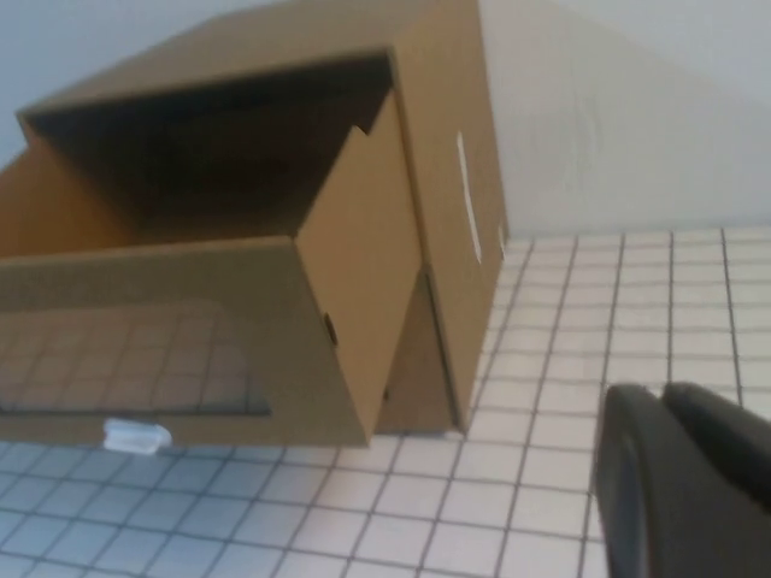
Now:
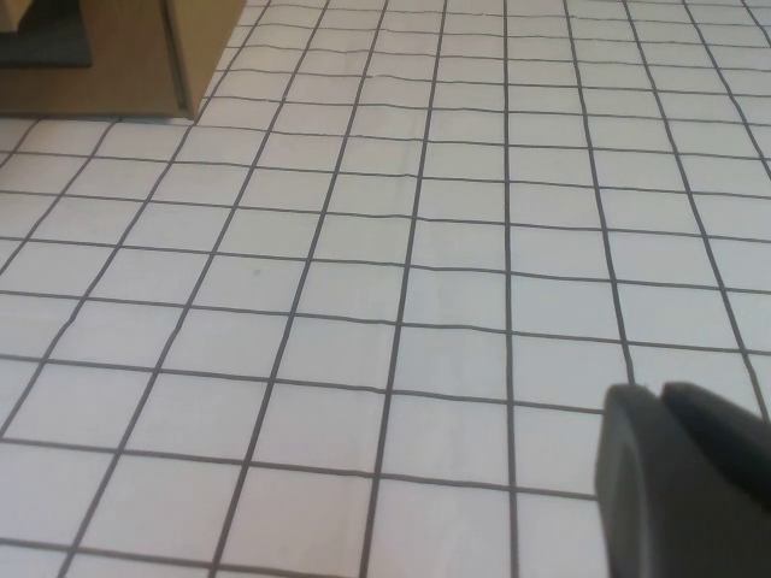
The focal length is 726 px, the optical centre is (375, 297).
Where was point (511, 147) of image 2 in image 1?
hidden
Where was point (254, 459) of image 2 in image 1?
out of view
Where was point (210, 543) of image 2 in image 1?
out of view
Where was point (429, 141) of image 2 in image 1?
hidden
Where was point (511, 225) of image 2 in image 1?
hidden
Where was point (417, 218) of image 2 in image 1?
hidden
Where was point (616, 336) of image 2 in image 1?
out of view
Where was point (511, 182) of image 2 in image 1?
hidden
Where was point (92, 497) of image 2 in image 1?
out of view
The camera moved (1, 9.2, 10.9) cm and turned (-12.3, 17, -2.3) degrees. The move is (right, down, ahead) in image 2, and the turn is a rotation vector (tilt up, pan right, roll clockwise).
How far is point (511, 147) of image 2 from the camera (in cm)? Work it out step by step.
Same point in image 1: hidden, so can't triangulate
Depth ≈ 42.2 cm
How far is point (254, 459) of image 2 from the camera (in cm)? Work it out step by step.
Same point in image 1: out of view, so can't triangulate
Depth ≈ 26.4 cm
